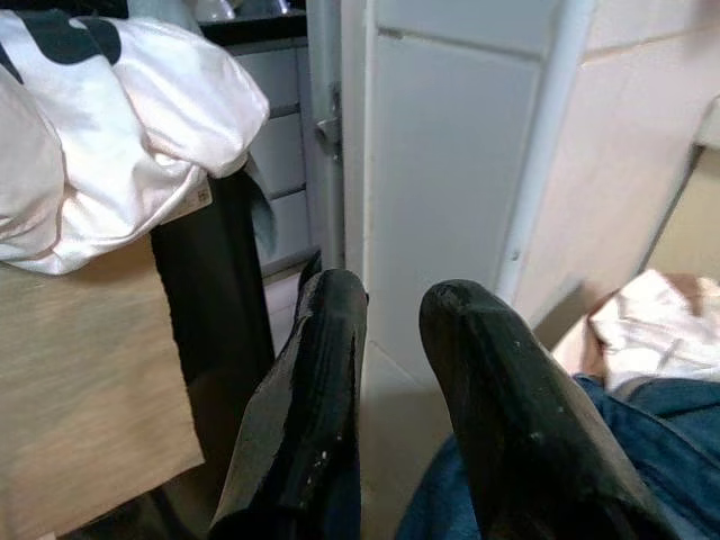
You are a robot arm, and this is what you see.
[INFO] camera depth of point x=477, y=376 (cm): 6.8
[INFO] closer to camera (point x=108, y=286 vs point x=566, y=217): point x=566, y=217
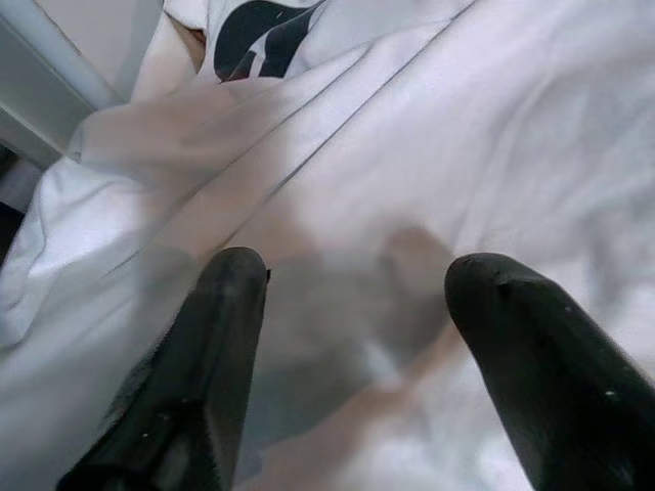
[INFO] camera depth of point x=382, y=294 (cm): 11.7
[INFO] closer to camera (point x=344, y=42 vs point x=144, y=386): point x=144, y=386
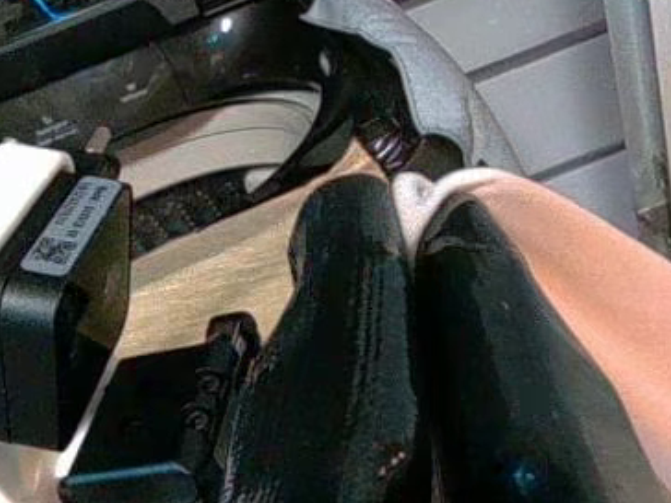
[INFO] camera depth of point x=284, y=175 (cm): 53.2
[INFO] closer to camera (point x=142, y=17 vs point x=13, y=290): point x=13, y=290
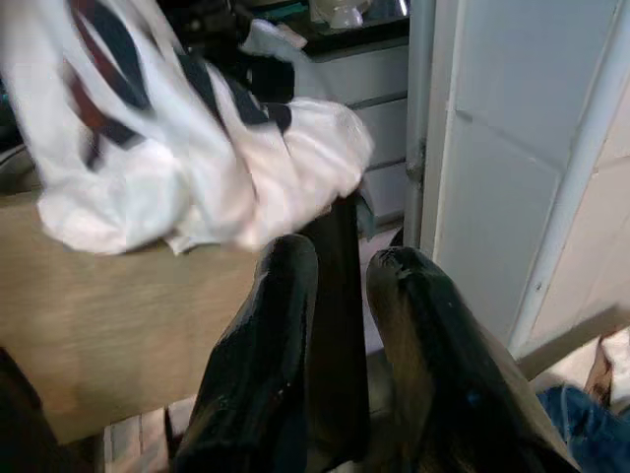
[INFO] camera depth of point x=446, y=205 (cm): 39.8
